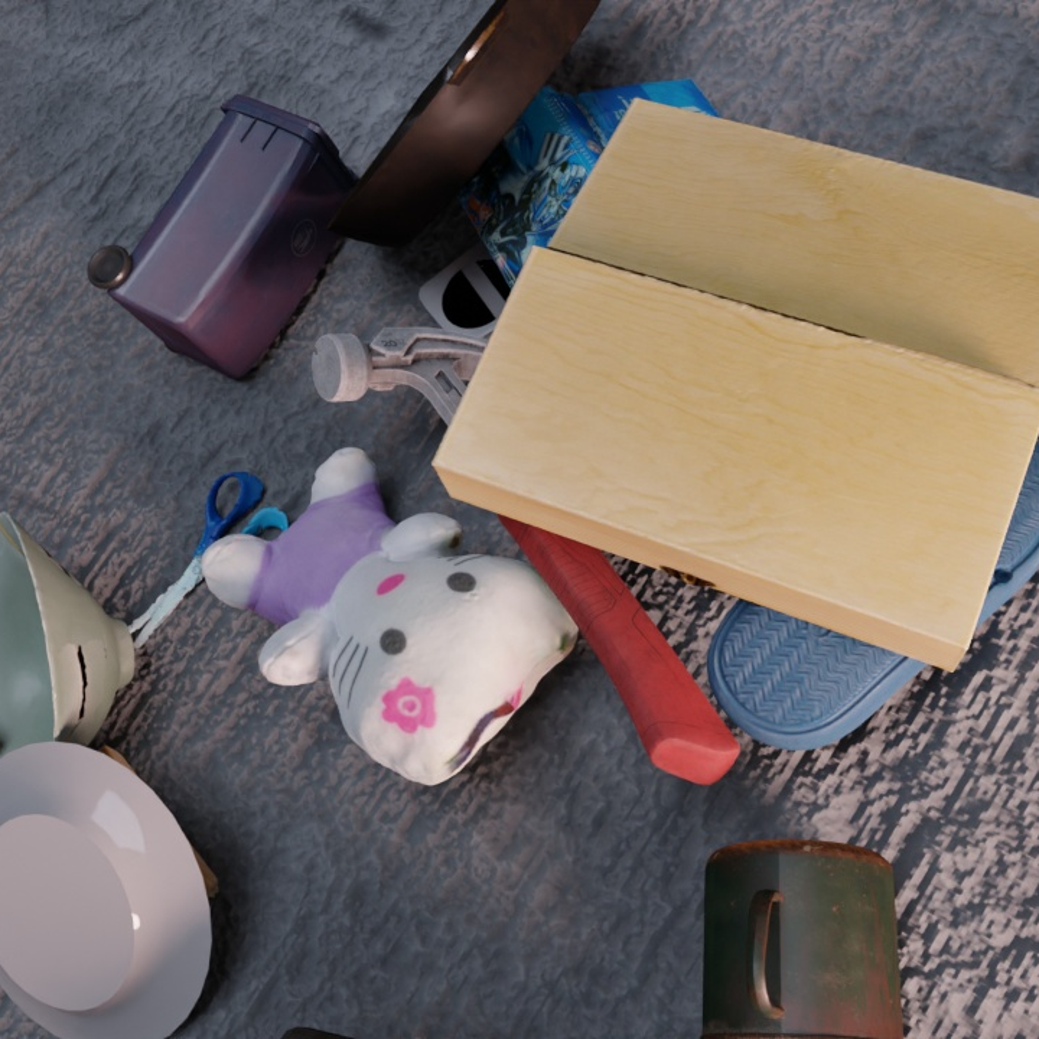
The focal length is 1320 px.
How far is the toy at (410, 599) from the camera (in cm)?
70.3
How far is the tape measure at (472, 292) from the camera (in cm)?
80.9
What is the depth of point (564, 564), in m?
0.649
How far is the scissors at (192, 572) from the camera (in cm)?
81.6
